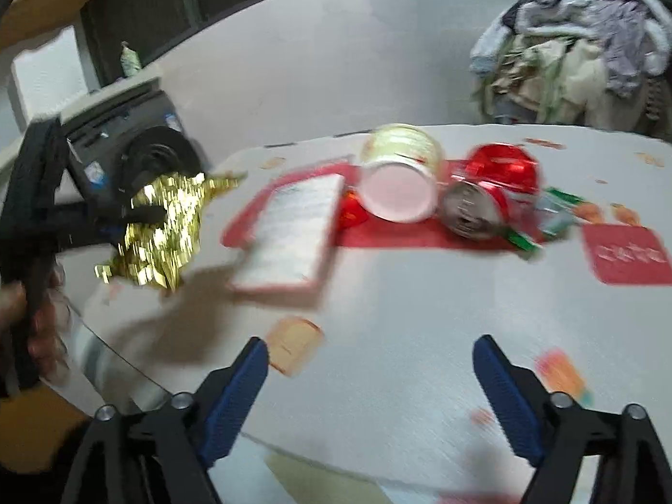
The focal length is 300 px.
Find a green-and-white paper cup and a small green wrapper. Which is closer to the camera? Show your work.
Green-and-white paper cup: pixel (400, 171), depth ≈ 24.2 cm
Small green wrapper: pixel (554, 214), depth ≈ 21.4 cm
Depths: 21.4 < 24.2
Closer: small green wrapper
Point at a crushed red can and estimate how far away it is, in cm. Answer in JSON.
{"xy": [487, 190], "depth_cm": 20.6}
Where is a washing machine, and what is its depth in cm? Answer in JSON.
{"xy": [130, 147], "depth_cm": 74.3}
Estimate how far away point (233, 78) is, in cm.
96.1
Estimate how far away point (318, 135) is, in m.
1.158
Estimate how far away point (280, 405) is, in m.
0.170
